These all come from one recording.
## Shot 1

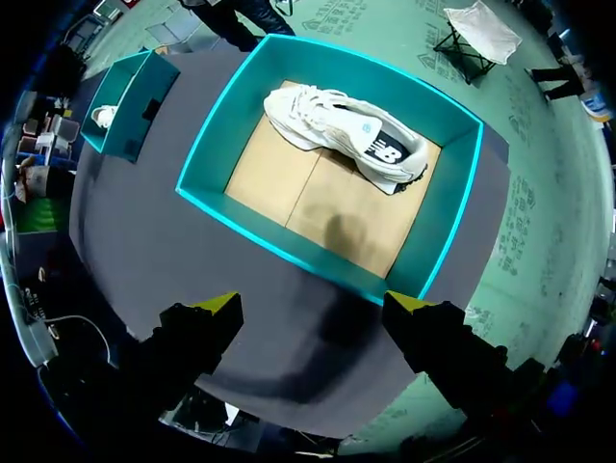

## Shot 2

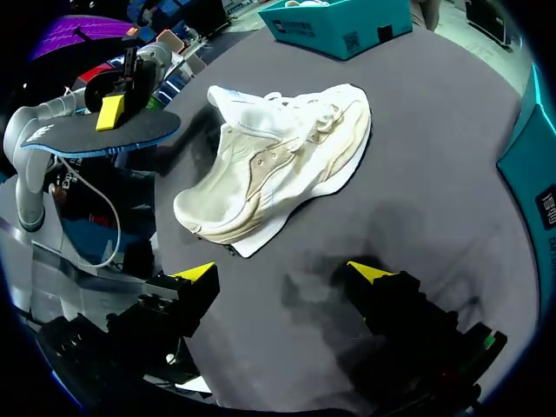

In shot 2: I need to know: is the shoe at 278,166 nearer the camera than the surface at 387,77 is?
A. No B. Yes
B
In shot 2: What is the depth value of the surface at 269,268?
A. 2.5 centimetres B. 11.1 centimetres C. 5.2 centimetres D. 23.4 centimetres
D
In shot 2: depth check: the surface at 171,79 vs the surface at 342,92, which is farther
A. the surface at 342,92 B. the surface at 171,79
B
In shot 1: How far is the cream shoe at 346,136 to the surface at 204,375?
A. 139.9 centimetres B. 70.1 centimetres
B
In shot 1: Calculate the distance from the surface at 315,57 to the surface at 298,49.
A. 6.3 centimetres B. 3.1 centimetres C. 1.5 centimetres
B
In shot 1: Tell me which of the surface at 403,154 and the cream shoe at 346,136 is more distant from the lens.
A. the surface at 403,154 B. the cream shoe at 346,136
A
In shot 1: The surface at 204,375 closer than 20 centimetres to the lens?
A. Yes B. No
B
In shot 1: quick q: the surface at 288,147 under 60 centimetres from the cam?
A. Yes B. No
A
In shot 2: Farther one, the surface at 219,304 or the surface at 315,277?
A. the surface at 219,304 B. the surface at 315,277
A
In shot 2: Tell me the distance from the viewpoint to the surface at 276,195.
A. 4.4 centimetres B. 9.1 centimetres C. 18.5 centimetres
C
